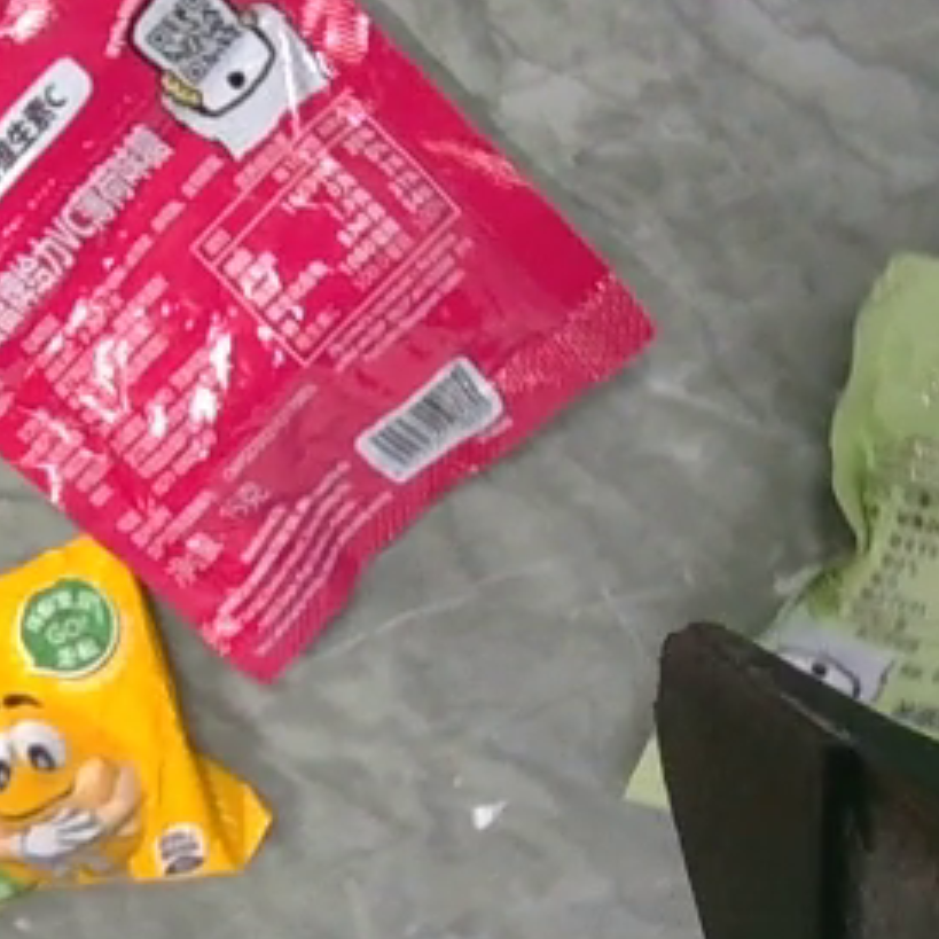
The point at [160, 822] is 1.8 cm above the table.
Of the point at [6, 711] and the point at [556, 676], the point at [556, 676] is lower.
